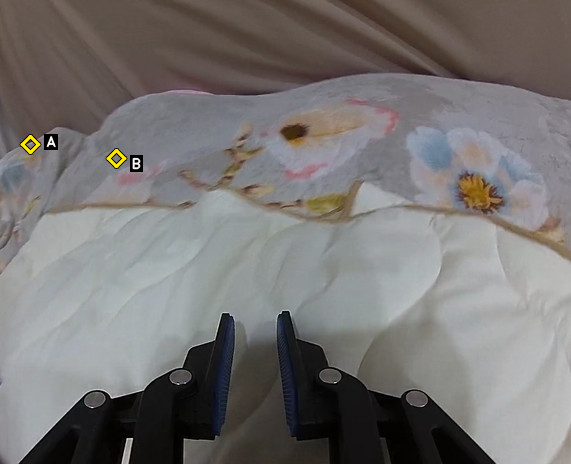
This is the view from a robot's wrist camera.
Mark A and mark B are 35.6 cm apart.
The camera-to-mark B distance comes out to 43.8 cm.
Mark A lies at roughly 48.2 cm from the camera.
